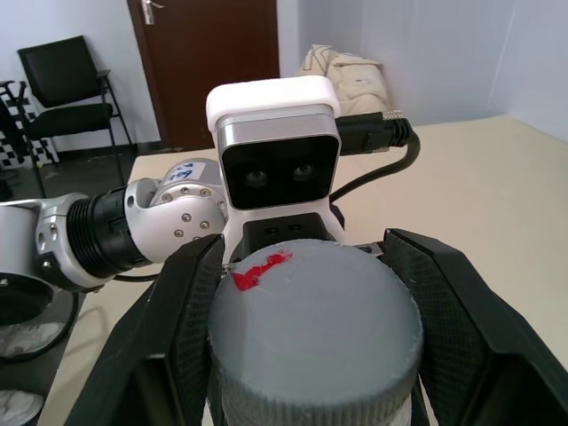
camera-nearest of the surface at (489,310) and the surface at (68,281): surface at (489,310)
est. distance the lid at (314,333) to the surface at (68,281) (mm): 216
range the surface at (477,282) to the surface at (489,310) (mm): 7
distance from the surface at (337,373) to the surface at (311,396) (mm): 7
